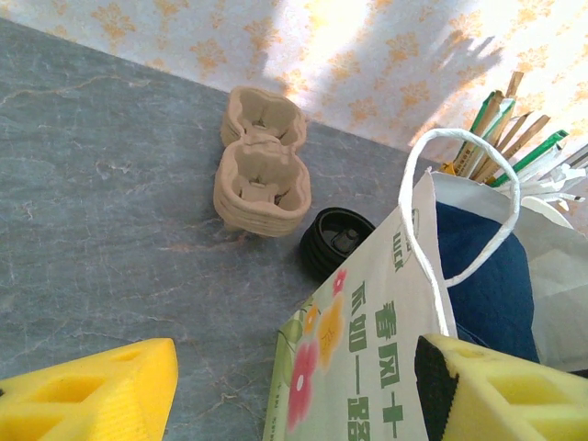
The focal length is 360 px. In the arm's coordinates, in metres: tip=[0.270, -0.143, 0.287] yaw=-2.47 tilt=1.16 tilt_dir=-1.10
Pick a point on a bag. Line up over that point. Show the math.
Bag: pixel (386, 349)
Going straight down, the gripper lands: below the picture
Error right in the picture ≈ 0.080 m
Error up in the picture ≈ 0.031 m
Picture right, in the arm's axes = (cos(yaw), sin(yaw)) = (cos(-2.47), sin(-2.47)) = (-0.783, -0.622)
Picture up, in the arm's axes = (-sin(yaw), cos(yaw)) = (0.622, -0.783)
Move = error right * picture right + error up * picture up = 0.080 * (-0.783, -0.622) + 0.031 * (0.622, -0.783) = (-0.043, -0.074) m
Target = tip + move = (0.270, -0.143) + (-0.043, -0.074) = (0.227, -0.217) m
Length of the move = sqrt((-0.043)^2 + (-0.074)^2) = 0.086 m
Lined up before moving (within 0.02 m)? 0.086 >= 0.02, so no
